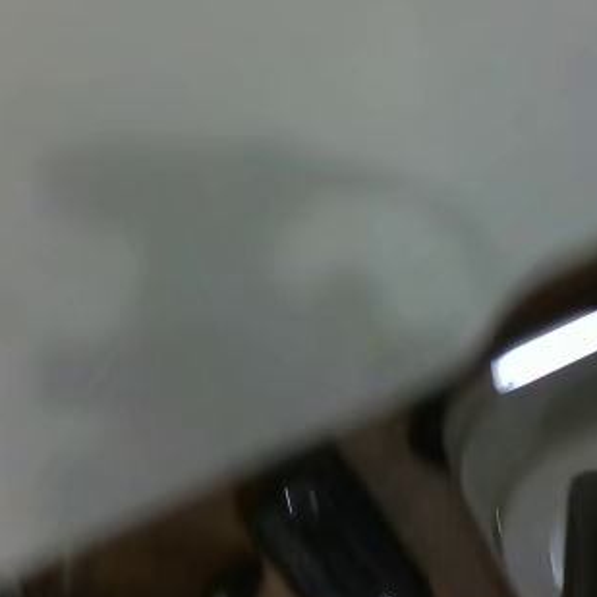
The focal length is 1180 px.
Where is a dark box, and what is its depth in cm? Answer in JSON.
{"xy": [339, 553], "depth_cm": 130.7}
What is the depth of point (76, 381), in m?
0.468
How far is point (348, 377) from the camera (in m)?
0.481
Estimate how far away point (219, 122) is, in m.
0.463
